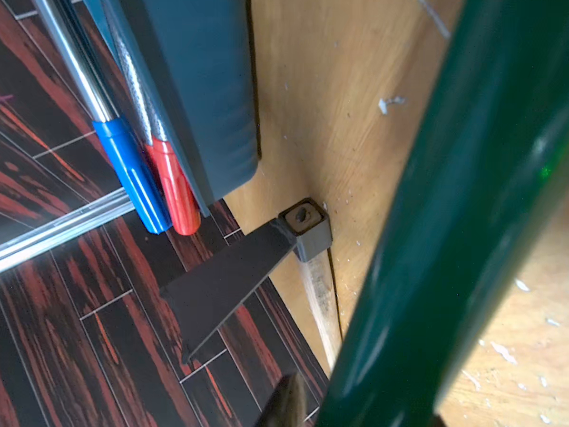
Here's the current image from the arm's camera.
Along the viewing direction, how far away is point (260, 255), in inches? That's 9.3 in.
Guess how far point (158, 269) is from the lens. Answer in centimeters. Its depth is about 86.2 cm.
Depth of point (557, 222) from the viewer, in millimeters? It's roughly 79 mm from the lens.
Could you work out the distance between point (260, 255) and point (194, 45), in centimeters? ~12.9 cm
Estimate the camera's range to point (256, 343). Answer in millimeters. 808 mm.
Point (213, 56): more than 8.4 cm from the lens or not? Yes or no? yes
